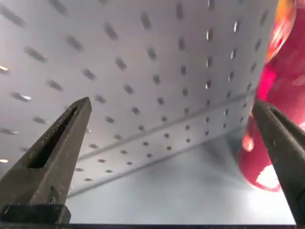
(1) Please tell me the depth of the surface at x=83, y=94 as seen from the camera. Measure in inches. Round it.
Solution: approx. 7 inches
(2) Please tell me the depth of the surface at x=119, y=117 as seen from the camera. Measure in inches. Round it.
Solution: approx. 8 inches
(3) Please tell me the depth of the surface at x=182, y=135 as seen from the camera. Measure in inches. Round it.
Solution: approx. 10 inches
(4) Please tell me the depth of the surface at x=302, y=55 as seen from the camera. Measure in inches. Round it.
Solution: approx. 5 inches
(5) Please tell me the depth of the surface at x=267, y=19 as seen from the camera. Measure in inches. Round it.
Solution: approx. 8 inches
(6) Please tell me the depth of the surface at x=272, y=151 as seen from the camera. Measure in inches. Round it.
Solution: approx. 4 inches
